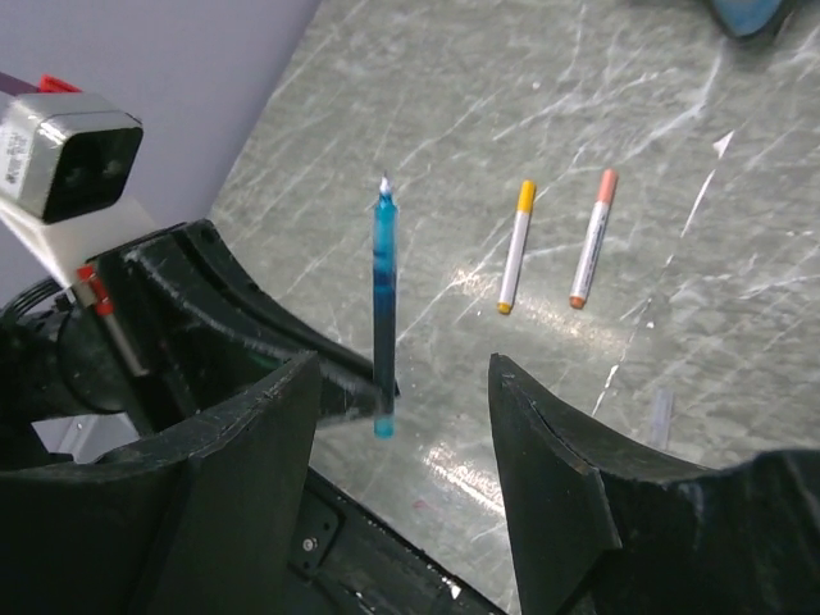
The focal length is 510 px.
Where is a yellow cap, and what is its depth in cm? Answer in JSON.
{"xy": [528, 188], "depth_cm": 45.9}
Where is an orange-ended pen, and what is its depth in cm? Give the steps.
Pixel: (596, 229)
Edge pixels: (575, 308), (612, 170)
Apparent size = sqrt((612 - 575)^2 + (308 - 170)^2) = 143 px
Actual size ≈ 12.5 cm
Depth = focal length * actual size / apparent size = 510 * 12.5 / 143 = 44.6 cm
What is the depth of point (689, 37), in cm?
44.0
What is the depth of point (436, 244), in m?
0.491
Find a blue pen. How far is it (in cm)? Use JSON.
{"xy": [386, 218], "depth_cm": 19.4}
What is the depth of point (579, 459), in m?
0.073
